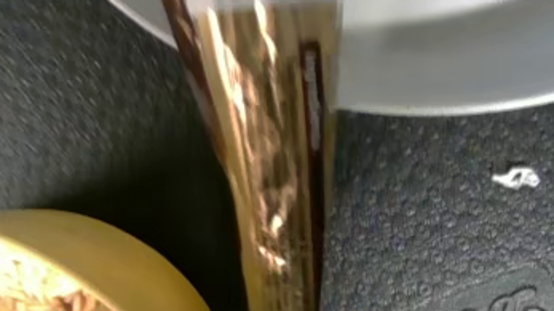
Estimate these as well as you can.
gold-brown wrapper (x, y) ... 257,174
viewer distance to the spot at pixel 39,209 ... 5 in
